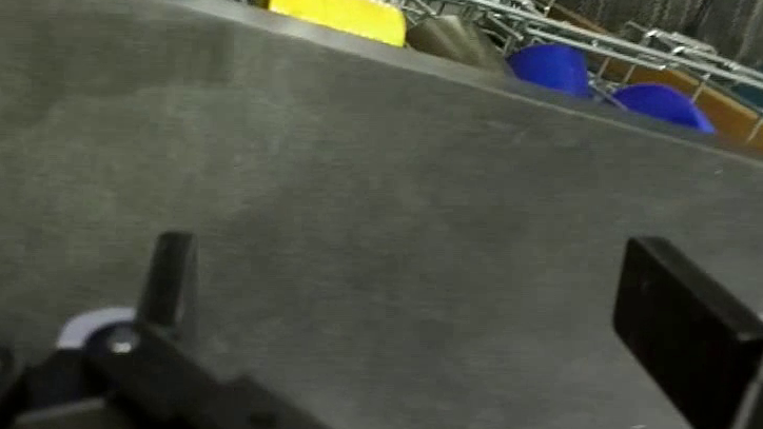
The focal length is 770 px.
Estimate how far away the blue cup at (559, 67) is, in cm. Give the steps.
Real span ≈ 6.0 cm
Opposite edges: (515, 53), (588, 76)
Span in pixels = √((588 - 515)² + (76 - 53)²) = 77 px
Distance = focal length · real span / span in pixels = 770 · 6.0 / 77 = 60.0 cm
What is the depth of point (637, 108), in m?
0.60
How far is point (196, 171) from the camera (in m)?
0.37
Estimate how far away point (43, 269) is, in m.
0.39
